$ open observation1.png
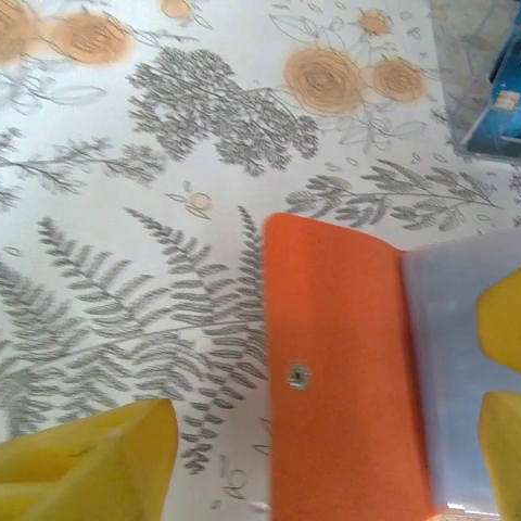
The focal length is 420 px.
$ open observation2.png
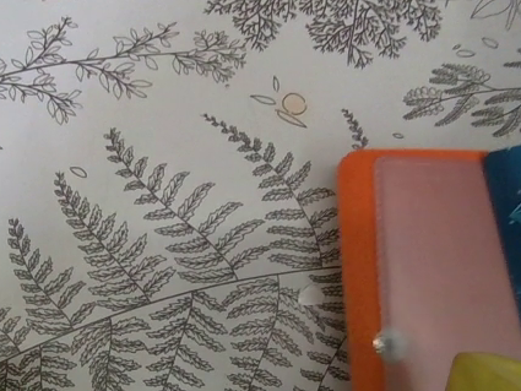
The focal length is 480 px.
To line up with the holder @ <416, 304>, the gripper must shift right.
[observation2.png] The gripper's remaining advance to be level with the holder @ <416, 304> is 0.03 meters.
